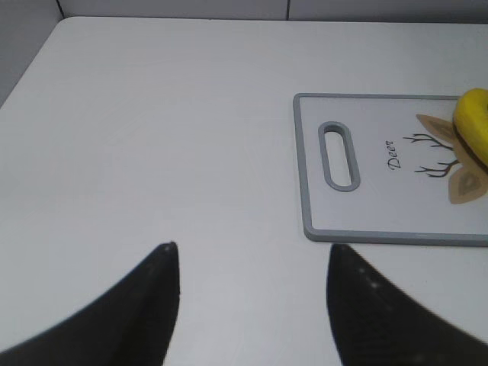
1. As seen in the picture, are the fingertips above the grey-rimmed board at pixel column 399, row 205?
No.
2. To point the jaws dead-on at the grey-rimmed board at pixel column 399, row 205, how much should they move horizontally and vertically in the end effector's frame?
Go 15.9 centimetres to the right and 10.2 centimetres down.
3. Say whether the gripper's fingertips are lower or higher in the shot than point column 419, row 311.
In the shot, the gripper's fingertips appear higher than point column 419, row 311.
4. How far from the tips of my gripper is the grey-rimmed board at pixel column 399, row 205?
I estimate 32.3 centimetres.
